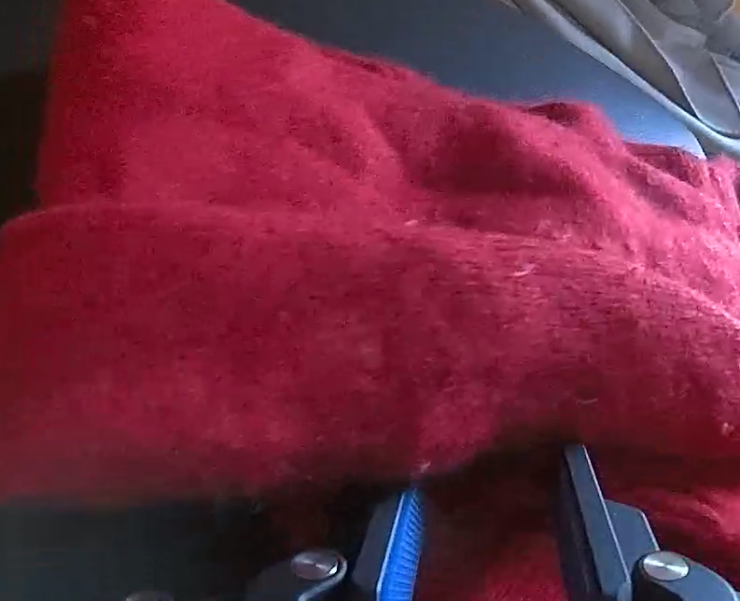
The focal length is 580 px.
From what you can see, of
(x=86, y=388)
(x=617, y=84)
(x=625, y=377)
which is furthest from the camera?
(x=617, y=84)

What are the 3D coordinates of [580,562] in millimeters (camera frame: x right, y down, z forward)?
(32, 42, 80)

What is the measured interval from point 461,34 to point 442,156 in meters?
0.130

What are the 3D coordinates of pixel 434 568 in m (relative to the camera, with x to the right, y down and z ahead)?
(0.012, 0.058, 0.114)

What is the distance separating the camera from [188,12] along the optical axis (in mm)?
129

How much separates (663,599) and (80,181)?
0.413ft

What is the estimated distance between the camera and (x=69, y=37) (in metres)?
0.111

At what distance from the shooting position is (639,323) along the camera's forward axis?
112mm

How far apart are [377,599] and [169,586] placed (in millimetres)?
56

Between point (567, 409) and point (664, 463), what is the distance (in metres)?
0.043

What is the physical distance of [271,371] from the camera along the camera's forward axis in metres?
0.095

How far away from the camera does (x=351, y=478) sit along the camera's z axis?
0.100m

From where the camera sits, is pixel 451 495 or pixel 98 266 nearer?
pixel 98 266

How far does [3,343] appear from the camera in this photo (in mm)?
86

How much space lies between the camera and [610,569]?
0.075 meters

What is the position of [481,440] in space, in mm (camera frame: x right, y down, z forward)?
(21, 26, 105)

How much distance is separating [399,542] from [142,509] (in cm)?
5.8

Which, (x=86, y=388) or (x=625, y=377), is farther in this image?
(x=625, y=377)

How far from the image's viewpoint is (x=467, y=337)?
10.2 cm

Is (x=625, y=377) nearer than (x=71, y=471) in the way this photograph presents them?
No

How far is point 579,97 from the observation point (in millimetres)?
271

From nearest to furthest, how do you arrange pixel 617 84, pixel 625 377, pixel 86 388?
1. pixel 86 388
2. pixel 625 377
3. pixel 617 84

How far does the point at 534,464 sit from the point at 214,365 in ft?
0.236
